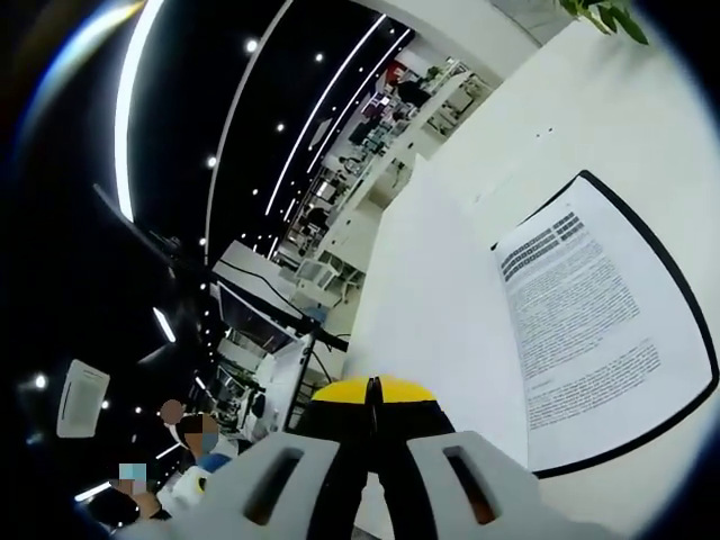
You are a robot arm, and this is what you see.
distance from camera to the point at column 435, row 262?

47.4 centimeters

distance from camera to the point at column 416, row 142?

197.7 centimeters

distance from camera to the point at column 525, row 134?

36.6 centimeters

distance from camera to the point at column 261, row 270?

456.0 centimeters

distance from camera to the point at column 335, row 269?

326.7 centimeters

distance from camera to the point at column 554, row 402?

13.6 centimeters

